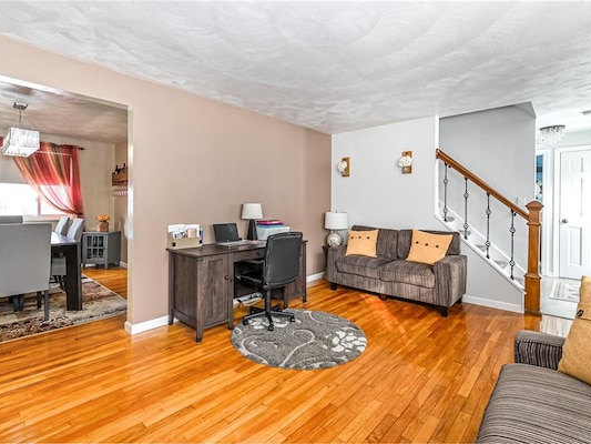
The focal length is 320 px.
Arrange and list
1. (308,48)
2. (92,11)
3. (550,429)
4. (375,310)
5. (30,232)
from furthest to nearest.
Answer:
(375,310), (30,232), (308,48), (92,11), (550,429)

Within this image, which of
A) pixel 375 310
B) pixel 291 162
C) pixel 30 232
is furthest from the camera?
pixel 291 162

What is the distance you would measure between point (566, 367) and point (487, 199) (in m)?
3.82

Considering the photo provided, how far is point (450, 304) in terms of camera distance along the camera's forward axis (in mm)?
3697

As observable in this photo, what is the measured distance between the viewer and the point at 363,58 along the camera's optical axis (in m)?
2.74

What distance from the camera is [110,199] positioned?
653 cm

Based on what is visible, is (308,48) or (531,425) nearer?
(531,425)

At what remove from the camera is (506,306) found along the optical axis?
4.05 m

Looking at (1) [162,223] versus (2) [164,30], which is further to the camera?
(1) [162,223]

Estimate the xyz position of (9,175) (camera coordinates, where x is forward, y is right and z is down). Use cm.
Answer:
(530, -493, -79)

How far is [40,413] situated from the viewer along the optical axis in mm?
1837

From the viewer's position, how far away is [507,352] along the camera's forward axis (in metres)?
2.86

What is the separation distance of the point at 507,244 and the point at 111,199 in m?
7.12

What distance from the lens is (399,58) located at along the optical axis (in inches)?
109

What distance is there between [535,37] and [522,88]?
4.04 feet

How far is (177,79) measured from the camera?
3.11 m

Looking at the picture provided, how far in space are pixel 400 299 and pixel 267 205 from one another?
216cm

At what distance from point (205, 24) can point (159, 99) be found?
4.33 feet

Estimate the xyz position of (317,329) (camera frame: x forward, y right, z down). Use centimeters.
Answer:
(325, 21, 106)

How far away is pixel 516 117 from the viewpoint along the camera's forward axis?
4.77 metres

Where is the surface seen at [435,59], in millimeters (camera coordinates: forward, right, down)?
(2793, 1158, -1357)

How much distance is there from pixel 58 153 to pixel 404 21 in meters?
6.18
